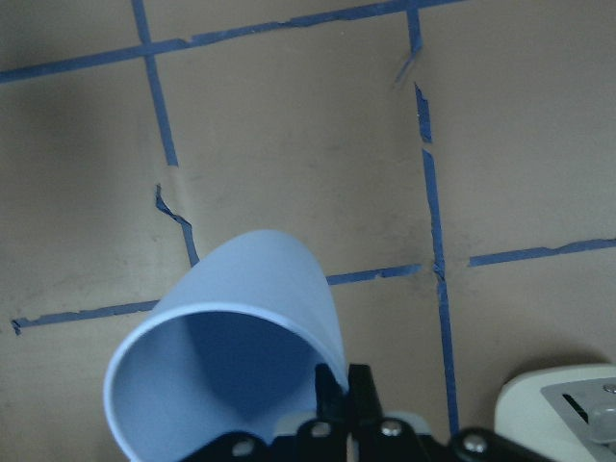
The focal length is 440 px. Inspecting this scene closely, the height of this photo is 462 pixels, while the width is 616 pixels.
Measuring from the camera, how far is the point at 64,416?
1.589ft

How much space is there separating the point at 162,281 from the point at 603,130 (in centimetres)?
43.8

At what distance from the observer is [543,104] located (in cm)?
39.5

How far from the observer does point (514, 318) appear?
44.2 cm

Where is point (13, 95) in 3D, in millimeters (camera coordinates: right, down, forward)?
(-276, -122, 407)

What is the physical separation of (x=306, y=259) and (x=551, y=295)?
29.2 centimetres

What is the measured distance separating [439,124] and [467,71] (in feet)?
0.165

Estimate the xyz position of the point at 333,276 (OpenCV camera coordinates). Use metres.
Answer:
(0.019, 0.048, 0.440)

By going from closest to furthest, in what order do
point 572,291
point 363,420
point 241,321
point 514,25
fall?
point 363,420, point 241,321, point 514,25, point 572,291

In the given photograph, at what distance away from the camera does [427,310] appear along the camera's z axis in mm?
443

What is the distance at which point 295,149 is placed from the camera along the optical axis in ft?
1.349

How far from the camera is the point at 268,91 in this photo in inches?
15.75

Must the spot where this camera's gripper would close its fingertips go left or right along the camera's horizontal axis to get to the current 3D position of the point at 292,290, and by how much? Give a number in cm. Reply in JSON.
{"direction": "left", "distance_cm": 1.9}

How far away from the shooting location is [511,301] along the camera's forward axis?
1.438 ft

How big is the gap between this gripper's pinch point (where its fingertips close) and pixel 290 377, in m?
0.047

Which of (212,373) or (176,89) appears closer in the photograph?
(212,373)

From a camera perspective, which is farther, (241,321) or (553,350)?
(553,350)

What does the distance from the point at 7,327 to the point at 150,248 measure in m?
0.183

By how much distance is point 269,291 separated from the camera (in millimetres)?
148

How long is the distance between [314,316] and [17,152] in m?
0.401

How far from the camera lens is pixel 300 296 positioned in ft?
0.518

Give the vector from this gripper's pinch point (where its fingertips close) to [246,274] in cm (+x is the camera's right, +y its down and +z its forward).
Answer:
(-3.5, -4.3, 0.0)

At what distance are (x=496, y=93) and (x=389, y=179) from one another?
0.392 feet

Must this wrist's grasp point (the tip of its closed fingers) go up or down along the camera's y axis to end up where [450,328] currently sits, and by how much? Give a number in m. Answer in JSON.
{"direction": "down", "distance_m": 0.041}

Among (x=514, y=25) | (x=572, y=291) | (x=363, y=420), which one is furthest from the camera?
(x=572, y=291)

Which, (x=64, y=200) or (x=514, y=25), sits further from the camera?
(x=64, y=200)

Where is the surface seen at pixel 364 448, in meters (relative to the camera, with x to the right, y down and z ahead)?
(0.013, 0.055, 0.111)
